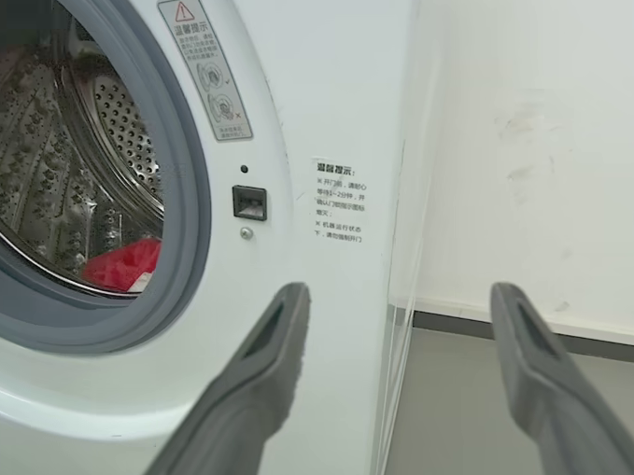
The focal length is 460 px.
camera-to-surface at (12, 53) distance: 70.1 cm
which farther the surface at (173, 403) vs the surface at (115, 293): The surface at (115, 293)
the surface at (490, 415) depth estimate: 75.5 cm
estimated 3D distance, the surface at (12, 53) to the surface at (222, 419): 79.1 cm
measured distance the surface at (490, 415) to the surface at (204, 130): 69.6 cm
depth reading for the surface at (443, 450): 69.4 cm
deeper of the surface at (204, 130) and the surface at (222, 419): The surface at (204, 130)
